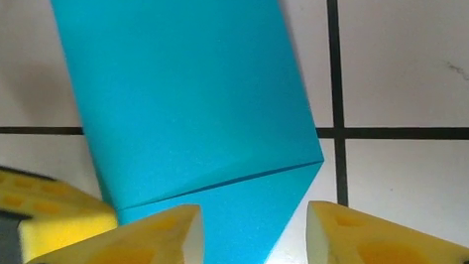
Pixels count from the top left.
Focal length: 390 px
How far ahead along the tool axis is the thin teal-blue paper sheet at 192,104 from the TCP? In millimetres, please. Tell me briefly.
Estimated 70 millimeters.
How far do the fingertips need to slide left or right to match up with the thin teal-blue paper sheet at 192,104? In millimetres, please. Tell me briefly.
Best guess: 23 millimeters left.
